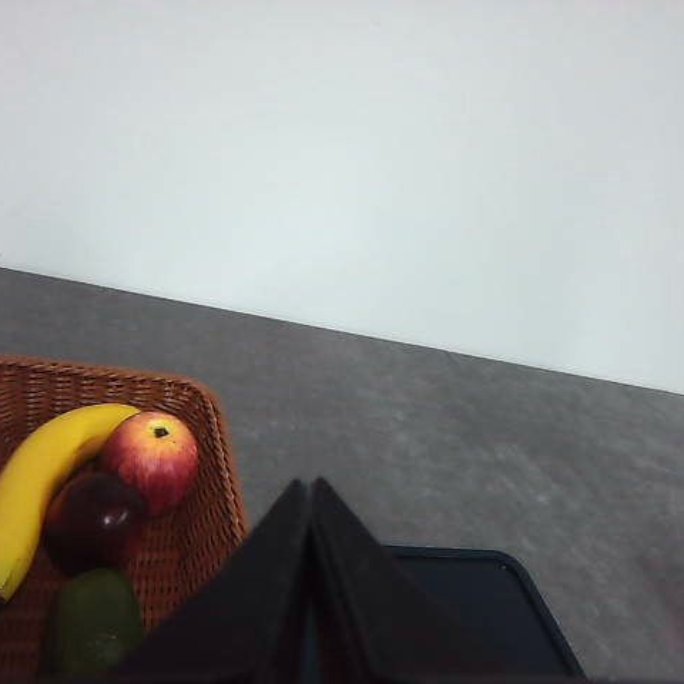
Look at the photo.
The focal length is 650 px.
Suppose the right side of the image were blacked out. Would the banana be hidden? no
If this photo were rotated a quarter turn anticlockwise, which part would the dark green avocado end up in, top or bottom? bottom
To pan the camera from the red apple toward the banana, which way should it turn, left or right? left
If the robot collected items in top-down order as shown in the photo, which of the maroon fruit at (93, 519) or the dark green avocado would be collected earlier? the maroon fruit
Which way should the gripper move sideways to back away from the red apple, right or left, from the camera's view? right
To shove the dark green avocado toward the middle of the image, which side of it do you press on, right or left? left
